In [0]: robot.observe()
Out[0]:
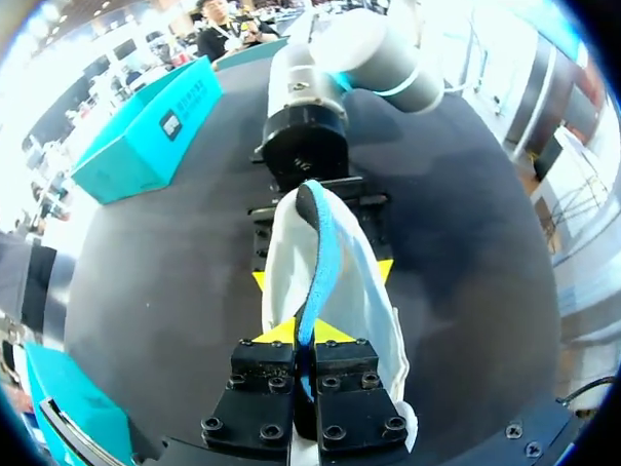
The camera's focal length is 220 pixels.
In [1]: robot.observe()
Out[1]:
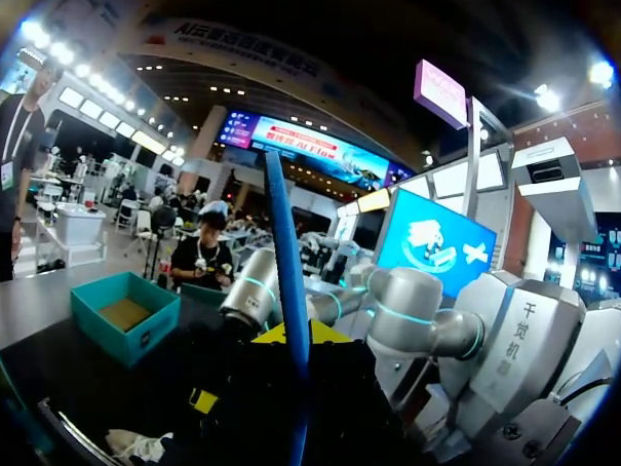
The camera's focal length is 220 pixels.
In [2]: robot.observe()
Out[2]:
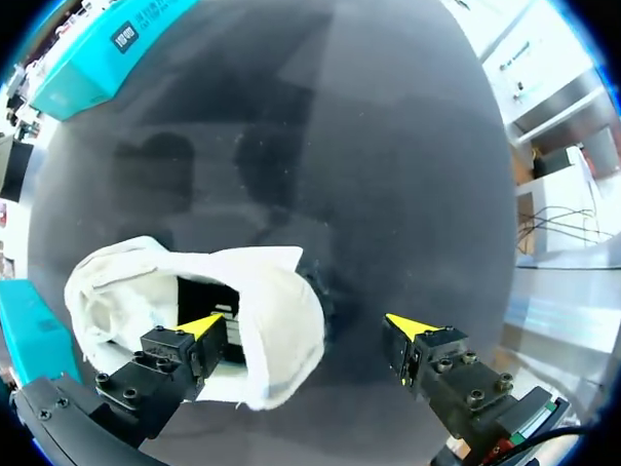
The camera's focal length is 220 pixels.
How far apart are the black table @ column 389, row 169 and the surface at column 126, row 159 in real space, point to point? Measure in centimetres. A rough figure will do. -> 31 cm.
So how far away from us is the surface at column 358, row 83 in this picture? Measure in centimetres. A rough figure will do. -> 20 cm.
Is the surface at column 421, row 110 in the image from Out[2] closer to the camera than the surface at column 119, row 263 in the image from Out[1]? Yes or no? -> Yes.
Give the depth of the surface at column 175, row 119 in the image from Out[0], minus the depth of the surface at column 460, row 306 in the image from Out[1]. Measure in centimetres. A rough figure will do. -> -16 cm.
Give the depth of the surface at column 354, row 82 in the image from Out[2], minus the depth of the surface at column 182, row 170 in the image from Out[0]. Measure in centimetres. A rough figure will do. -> -14 cm.
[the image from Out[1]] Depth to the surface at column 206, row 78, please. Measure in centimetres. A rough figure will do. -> 464 cm.
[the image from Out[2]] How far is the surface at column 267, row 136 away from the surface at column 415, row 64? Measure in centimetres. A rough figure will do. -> 24 cm.
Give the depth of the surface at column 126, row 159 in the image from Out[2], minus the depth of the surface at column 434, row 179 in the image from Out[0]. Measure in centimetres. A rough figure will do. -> -7 cm.
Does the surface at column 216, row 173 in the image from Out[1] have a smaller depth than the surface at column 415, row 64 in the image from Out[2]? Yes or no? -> No.
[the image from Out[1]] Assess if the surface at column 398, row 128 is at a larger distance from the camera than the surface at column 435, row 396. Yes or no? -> Yes.
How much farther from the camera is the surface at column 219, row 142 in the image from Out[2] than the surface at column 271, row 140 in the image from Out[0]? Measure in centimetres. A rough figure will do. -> 5 cm.
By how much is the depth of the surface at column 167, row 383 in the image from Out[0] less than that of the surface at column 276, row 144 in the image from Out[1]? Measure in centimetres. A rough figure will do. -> 624 cm.
